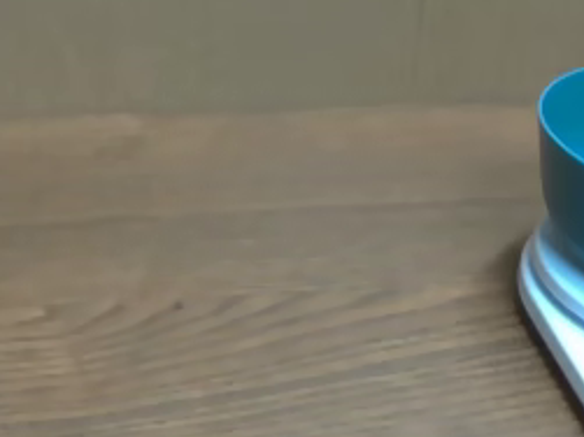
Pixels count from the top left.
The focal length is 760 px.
Between the spot at pixel (187, 289) and the spot at pixel (501, 22), the one that lies farther from the camera is the spot at pixel (501, 22).
Measured in 3D, the distance from the spot at pixel (501, 22) to the spot at pixel (510, 268) is 0.264 m.
Seen from the camera, the spot at pixel (385, 215) lies at a depth of 0.465 m.
The distance from the camera to the spot at pixel (545, 19) exceeds that to the spot at pixel (536, 421) by 0.280 m.
The depth of the spot at pixel (510, 268) is 0.415 m.
